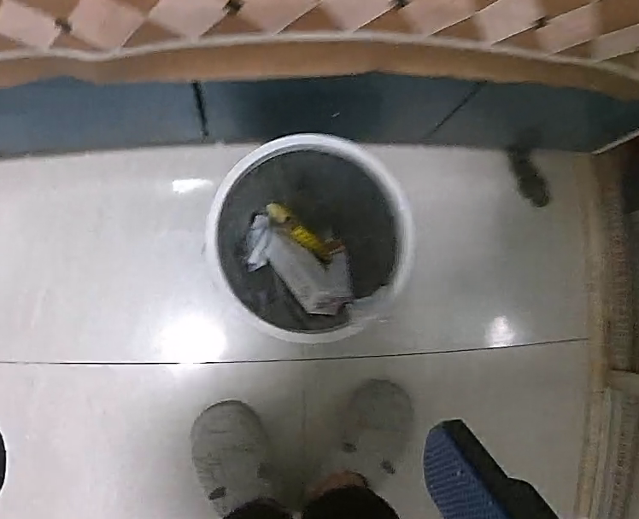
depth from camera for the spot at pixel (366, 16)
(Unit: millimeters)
364
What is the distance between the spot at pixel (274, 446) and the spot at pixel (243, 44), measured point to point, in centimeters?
67.4
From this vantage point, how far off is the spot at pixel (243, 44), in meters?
0.385
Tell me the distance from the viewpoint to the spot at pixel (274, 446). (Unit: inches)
33.5
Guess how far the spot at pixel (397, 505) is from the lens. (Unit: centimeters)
87.1
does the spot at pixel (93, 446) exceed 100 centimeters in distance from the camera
no
